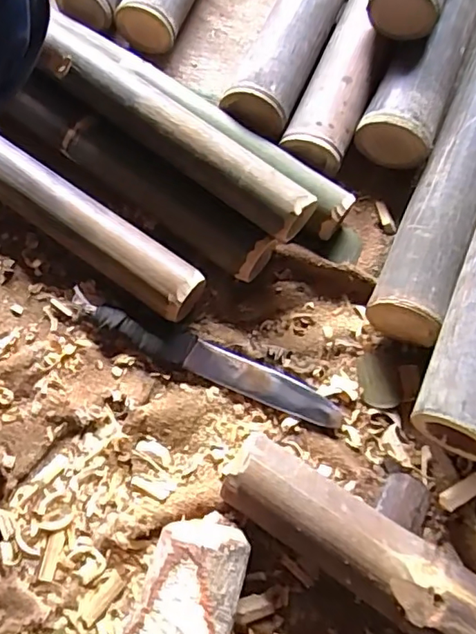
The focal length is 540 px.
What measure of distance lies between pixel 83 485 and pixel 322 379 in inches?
9.59

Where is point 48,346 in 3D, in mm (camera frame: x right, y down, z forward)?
(-191, 28, 547)

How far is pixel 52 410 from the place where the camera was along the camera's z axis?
52.9 centimetres

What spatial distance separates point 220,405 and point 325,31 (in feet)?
1.507

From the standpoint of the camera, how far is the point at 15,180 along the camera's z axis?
55.2 centimetres

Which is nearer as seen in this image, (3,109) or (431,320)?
(431,320)

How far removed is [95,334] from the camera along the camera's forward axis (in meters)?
0.558

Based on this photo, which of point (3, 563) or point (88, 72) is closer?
point (3, 563)

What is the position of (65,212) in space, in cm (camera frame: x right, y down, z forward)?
(-17.7, -10.7, 53.9)

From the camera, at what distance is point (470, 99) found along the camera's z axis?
59.1cm

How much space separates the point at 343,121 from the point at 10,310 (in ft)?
1.352

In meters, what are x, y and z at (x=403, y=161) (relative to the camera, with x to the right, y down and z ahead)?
(0.186, -0.177, 0.609)

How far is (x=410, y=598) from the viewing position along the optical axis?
1.408 ft

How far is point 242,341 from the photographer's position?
553 mm

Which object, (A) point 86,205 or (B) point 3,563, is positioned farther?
(A) point 86,205

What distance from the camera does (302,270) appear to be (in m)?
0.575

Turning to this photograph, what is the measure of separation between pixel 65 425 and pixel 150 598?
0.168 m

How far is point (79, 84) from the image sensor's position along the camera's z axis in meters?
0.558

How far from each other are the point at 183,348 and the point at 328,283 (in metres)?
0.166

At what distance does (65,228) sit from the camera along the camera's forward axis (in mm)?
542

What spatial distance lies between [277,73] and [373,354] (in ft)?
1.038
